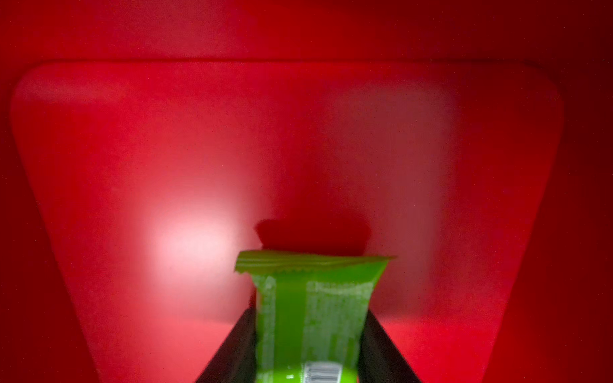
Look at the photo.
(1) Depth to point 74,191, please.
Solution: That's 0.079 meters.
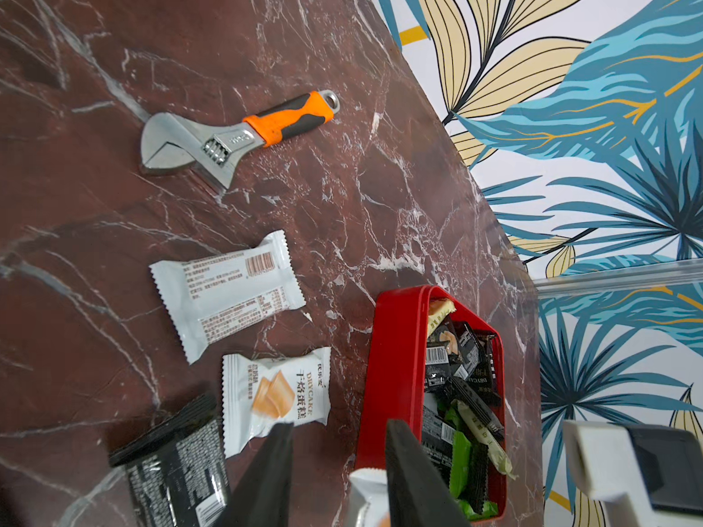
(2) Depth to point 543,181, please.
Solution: That's 0.604 meters.
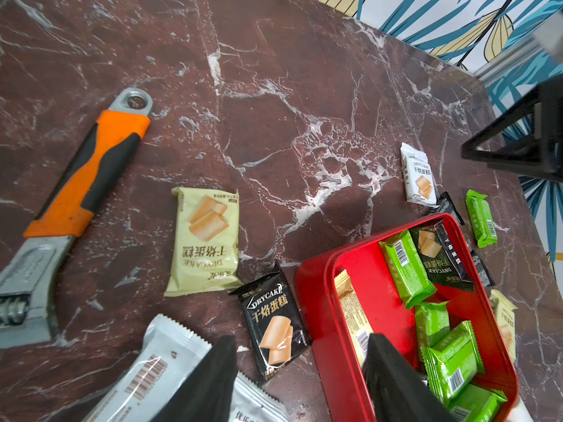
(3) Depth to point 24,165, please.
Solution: That's 0.168 meters.
